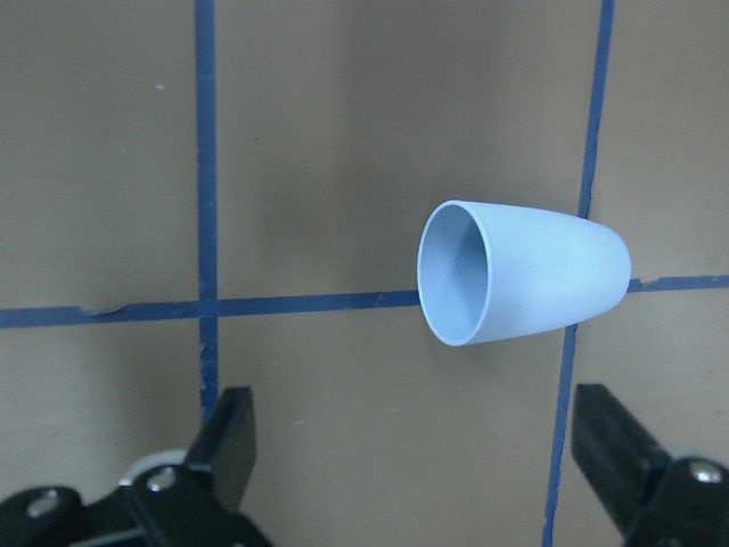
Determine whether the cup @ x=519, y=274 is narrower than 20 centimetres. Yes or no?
yes
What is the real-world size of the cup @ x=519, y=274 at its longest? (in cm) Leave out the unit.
11.9
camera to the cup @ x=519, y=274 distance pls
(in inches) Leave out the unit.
10.1
